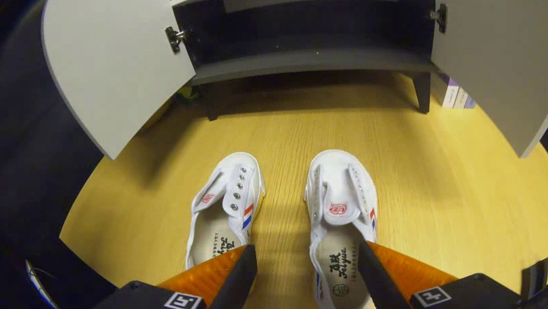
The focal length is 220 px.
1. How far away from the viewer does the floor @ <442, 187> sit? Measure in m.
~0.249 m
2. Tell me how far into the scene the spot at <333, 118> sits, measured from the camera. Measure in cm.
~42.0 cm
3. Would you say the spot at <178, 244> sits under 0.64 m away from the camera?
yep
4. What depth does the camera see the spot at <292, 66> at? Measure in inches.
~13.5 in
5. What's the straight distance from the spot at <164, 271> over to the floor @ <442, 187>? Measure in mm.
~448 mm
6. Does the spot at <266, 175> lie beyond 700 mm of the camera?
nope
